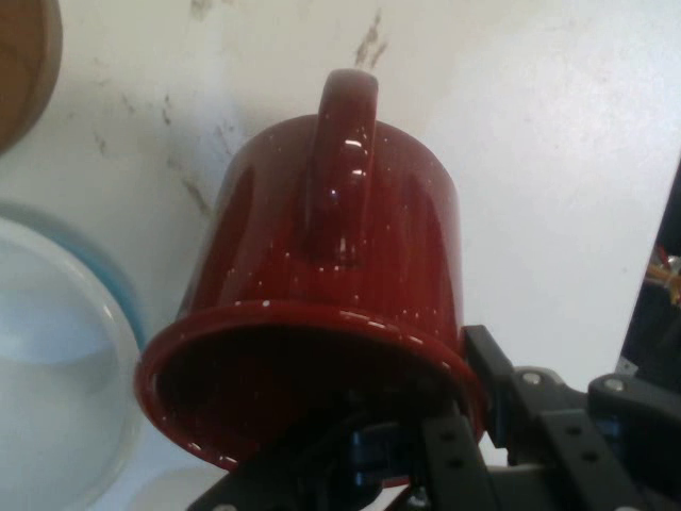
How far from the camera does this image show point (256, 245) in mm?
150

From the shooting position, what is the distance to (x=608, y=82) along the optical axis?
1.008 feet

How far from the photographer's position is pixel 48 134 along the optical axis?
0.32 m

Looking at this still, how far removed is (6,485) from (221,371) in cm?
22.1

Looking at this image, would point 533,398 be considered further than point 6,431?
No

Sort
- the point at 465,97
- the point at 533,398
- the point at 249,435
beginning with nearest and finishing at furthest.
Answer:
the point at 533,398
the point at 249,435
the point at 465,97

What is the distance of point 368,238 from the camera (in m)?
0.15

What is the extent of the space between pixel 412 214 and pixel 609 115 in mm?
190

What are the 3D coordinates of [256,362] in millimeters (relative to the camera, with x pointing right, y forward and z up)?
(-28, 214, -36)

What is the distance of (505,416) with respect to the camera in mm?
142

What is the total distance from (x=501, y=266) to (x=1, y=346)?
0.27 metres

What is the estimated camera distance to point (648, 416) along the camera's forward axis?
13.2 cm

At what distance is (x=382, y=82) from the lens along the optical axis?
31.2 centimetres

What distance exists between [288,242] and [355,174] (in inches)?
0.88

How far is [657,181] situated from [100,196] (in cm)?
27.6

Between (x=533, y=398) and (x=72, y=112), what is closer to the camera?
(x=533, y=398)

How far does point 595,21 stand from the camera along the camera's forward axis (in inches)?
11.89

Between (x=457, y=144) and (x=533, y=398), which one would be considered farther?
(x=457, y=144)

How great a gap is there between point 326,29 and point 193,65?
6.7cm

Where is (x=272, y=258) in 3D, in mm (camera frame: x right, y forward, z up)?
(-15, 145, -1)

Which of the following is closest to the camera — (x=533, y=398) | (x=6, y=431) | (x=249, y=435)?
(x=533, y=398)

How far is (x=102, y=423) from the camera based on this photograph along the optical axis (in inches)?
13.68

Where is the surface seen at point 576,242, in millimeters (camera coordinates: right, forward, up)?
(117, 324, 6)
